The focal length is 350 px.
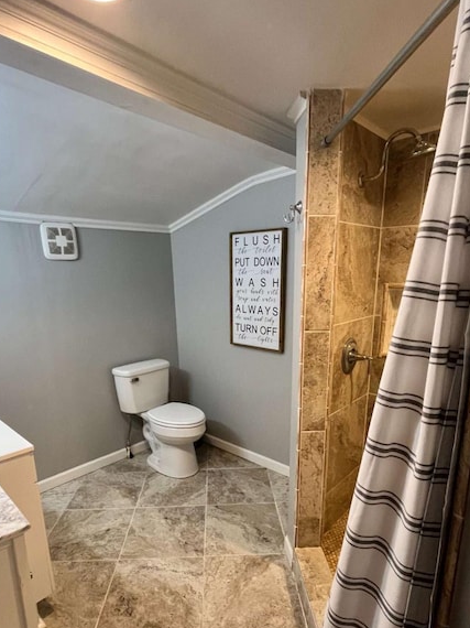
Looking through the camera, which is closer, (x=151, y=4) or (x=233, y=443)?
(x=151, y=4)

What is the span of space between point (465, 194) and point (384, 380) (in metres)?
0.31

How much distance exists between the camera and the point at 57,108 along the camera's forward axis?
1.47 m

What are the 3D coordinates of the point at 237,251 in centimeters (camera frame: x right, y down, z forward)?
(1, -39, 252)

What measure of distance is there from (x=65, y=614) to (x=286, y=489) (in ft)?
4.73

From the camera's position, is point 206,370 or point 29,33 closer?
point 29,33

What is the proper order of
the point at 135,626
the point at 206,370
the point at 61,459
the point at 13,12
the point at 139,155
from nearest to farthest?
the point at 13,12, the point at 135,626, the point at 139,155, the point at 61,459, the point at 206,370

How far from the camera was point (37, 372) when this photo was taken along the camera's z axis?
2.26 meters

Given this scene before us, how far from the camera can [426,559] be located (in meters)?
0.54

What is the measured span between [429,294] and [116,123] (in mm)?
1502

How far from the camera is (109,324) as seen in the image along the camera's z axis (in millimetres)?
2603

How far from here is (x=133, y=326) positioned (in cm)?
274

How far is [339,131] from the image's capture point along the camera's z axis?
1.40m

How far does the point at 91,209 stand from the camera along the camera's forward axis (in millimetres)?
2364

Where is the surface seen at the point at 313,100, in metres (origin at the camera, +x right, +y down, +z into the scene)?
(0.29, -0.76, 1.48)

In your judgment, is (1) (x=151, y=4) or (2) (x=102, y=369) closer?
(1) (x=151, y=4)

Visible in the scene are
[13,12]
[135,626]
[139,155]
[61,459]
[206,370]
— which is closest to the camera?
[13,12]

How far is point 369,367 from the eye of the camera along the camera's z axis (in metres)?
1.93

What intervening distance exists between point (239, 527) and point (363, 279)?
5.03 ft

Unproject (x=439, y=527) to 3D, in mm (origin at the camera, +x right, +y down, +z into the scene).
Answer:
(342, 359, 545)

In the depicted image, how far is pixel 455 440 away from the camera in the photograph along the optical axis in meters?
0.54

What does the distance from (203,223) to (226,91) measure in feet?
4.34

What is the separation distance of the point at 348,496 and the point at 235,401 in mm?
1110
